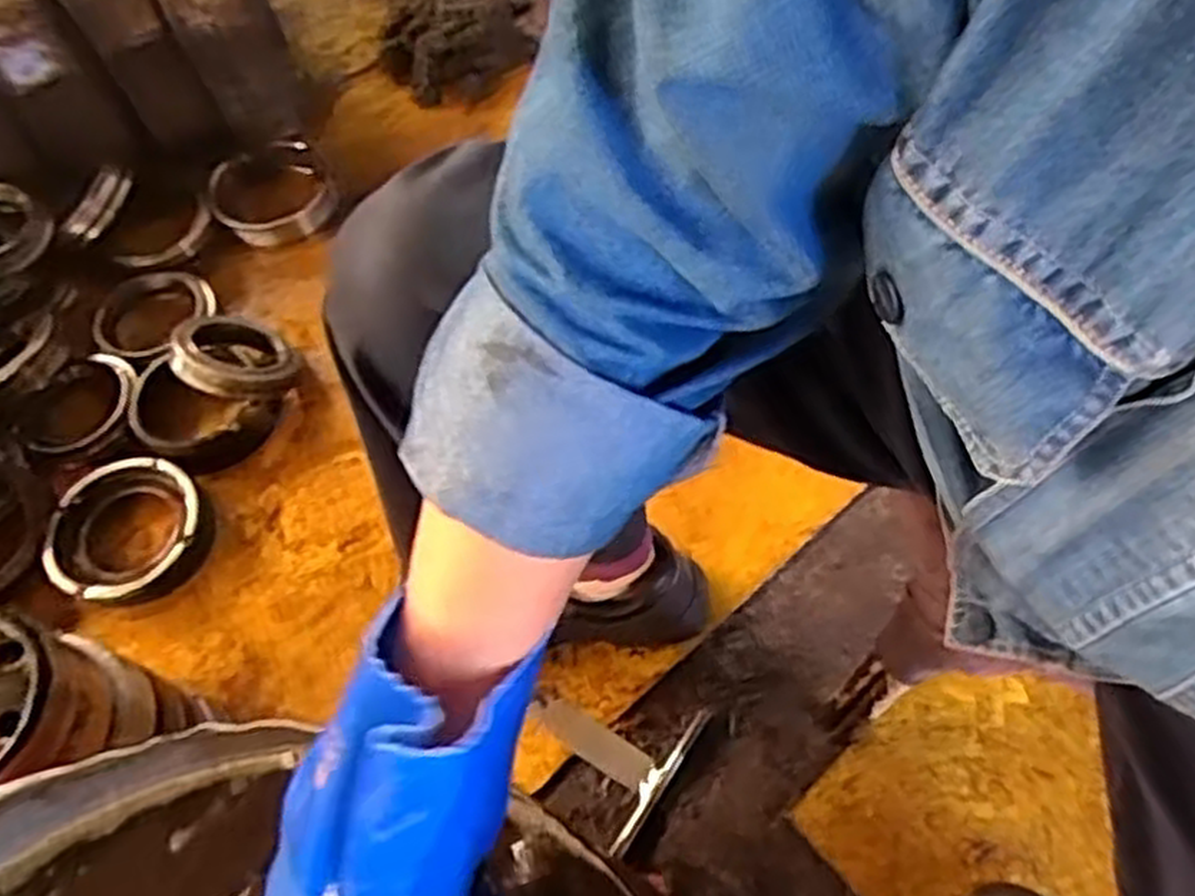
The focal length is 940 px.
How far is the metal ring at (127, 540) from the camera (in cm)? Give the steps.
Edges: (45, 534), (213, 534)
True size ≈ 14.7 cm
Apparent size = 213 - 45 = 168 px
Distance from the camera = focal length · true size / apparent size = 940 · 14.7 / 168 = 82.2 cm
